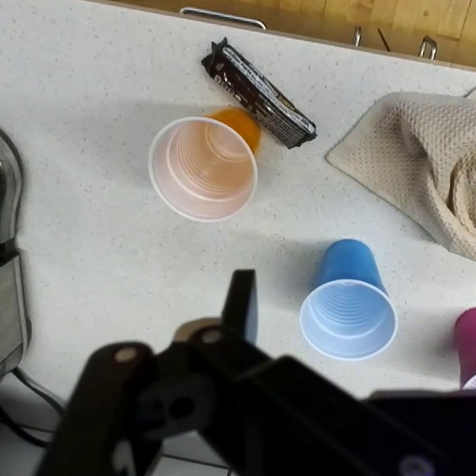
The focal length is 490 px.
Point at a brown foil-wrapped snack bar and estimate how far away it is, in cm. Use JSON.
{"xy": [231, 70], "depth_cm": 45.3}
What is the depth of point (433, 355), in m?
0.603
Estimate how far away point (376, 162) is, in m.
0.494
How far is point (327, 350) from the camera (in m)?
0.470
